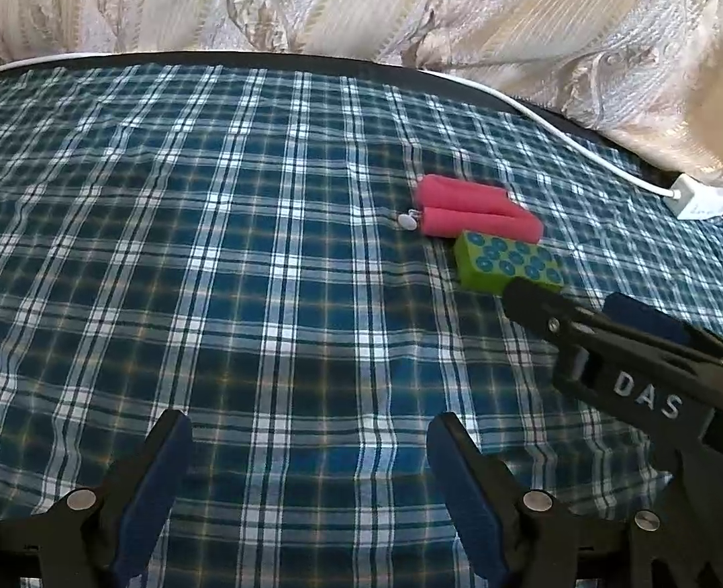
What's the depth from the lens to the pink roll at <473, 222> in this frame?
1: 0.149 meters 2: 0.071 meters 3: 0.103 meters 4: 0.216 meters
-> 4
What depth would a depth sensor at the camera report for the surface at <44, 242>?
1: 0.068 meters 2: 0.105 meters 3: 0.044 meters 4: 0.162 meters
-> 4
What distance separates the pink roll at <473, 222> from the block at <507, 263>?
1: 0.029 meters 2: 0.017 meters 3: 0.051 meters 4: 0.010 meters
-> 1
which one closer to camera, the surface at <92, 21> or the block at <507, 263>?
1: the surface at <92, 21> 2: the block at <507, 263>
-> 2
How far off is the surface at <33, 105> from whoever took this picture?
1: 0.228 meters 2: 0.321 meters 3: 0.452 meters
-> 1
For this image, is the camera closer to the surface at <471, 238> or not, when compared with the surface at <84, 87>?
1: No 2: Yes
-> 2
